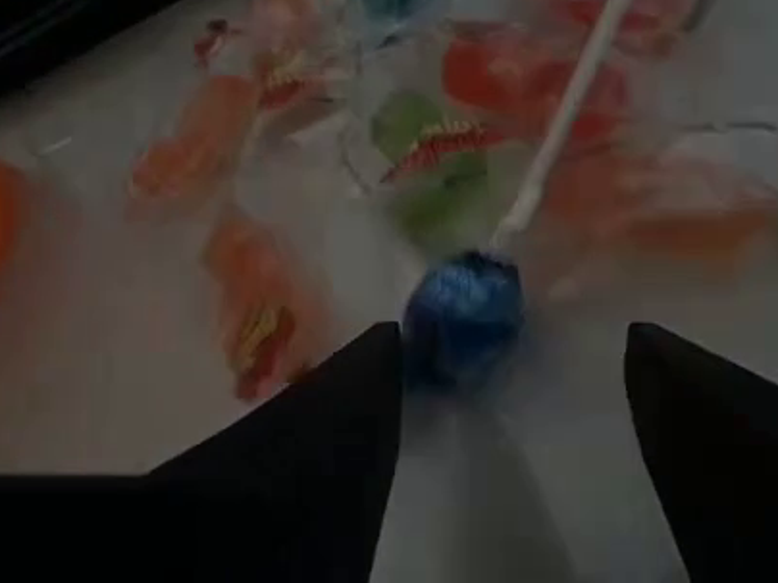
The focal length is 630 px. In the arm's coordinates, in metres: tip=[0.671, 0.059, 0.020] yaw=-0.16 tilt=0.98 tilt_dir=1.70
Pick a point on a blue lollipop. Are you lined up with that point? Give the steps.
Blue lollipop: at (463, 322)
Going straight down, the gripper lands at: (548, 373)
Error right in the image ≈ -0.010 m
Error up in the image ≈ 0.005 m
Image right, in the arm's axes = (cos(yaw), sin(yaw)) = (cos(-0.16), sin(-0.16)) = (0.987, -0.159)
Image up, in the arm's axes = (-sin(yaw), cos(yaw)) = (0.159, 0.987)
Move = error right × image right + error up × image up = -0.010 × (0.987, -0.159) + 0.005 × (0.159, 0.987) = (-0.009, 0.007) m
New position = tip + move = (0.671, 0.059) + (-0.009, 0.007) = (0.662, 0.066) m
Length of the move = √((-0.009)² + 0.007²) = 0.011 m
Lined up (within 0.02 m)? 0.011 < 0.02, so yes
